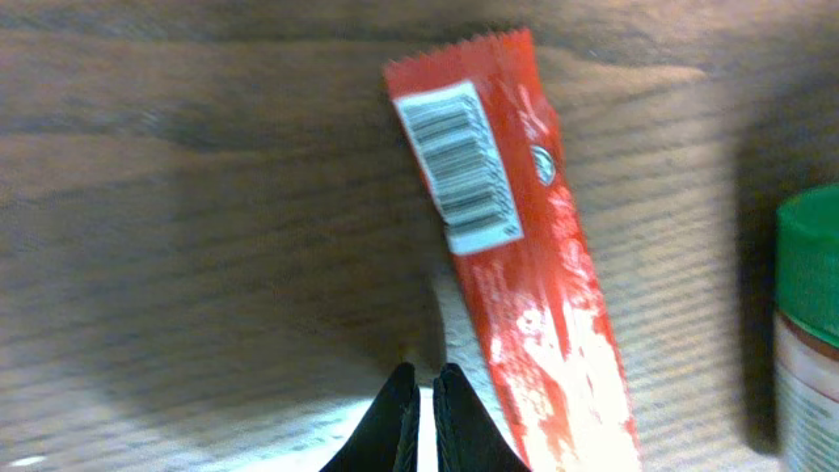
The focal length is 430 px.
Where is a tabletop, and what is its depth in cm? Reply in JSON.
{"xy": [198, 236], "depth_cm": 8.6}
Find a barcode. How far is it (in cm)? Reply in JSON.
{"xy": [459, 163], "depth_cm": 8.4}
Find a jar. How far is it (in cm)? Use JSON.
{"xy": [806, 249], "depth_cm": 8.6}
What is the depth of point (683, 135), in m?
0.102
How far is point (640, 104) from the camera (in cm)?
9.8
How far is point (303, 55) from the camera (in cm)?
8.4
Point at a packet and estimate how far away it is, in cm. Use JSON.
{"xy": [538, 289], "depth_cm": 8.6}
